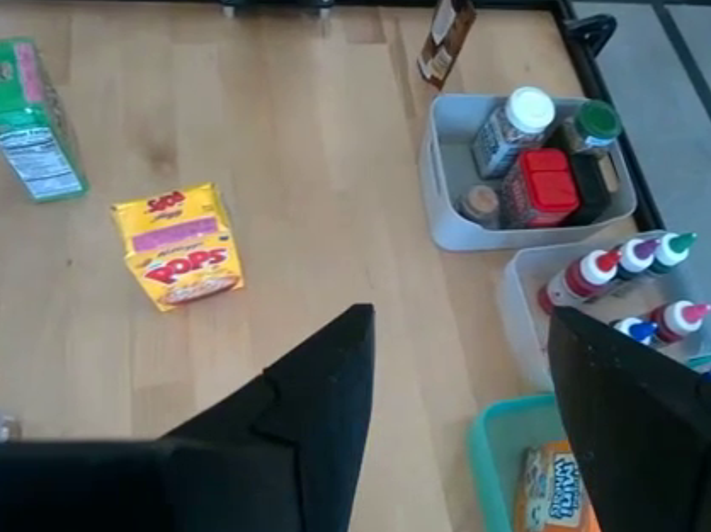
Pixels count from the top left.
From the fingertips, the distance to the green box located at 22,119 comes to 41.0 cm.
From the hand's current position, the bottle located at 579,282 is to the right.
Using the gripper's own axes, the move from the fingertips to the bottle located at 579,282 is 13.3 cm to the right, 15.5 cm down and 34.9 cm forward.
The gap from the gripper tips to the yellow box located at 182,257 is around 33.7 cm.
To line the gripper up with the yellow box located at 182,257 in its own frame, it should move 17.9 cm to the left and 9.7 cm down.
